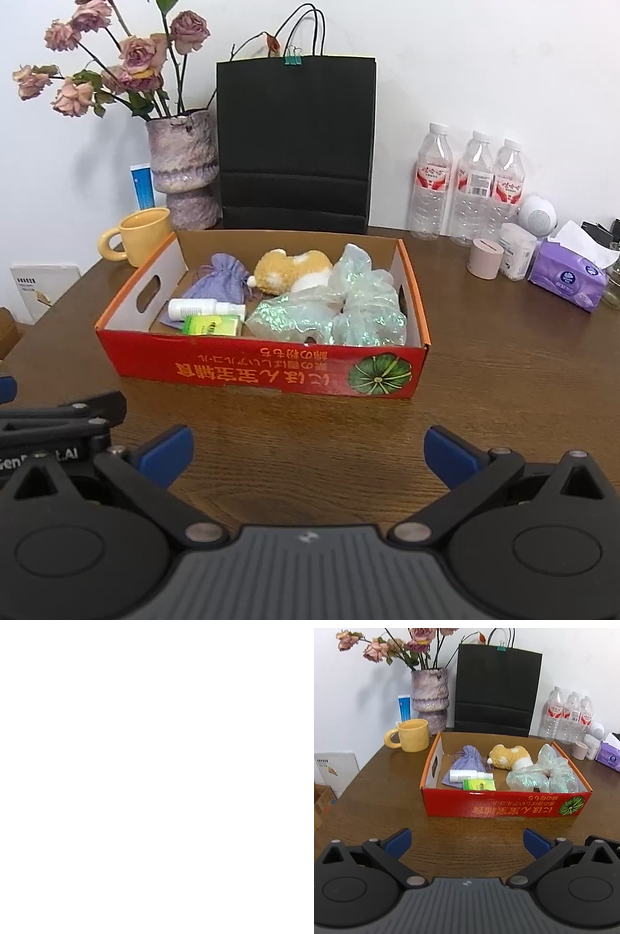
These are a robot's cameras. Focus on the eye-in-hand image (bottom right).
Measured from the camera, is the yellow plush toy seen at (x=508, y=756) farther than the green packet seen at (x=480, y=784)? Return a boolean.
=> true
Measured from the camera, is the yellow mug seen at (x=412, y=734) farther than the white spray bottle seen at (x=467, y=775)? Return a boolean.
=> true
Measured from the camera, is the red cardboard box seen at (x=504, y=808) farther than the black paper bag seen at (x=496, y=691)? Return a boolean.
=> false
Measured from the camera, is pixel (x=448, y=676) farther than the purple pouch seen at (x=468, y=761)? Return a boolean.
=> true
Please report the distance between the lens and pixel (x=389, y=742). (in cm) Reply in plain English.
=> Along the camera's viewing axis, pixel (x=389, y=742) is 49.1 centimetres out.
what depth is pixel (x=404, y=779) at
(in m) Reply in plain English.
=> The range from the camera to pixel (x=404, y=779) is 0.408 metres.
